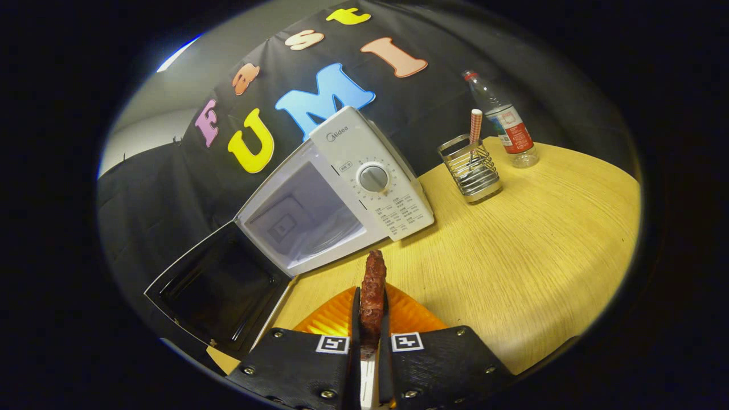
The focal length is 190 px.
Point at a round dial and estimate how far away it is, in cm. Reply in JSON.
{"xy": [373, 175], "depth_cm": 24.6}
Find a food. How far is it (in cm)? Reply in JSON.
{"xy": [371, 343], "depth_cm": 8.0}
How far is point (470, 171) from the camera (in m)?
0.245
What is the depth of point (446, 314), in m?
0.136
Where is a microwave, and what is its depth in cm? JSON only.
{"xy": [292, 228], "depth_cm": 52.3}
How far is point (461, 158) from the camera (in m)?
0.244
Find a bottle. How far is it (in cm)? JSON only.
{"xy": [499, 111], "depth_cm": 20.1}
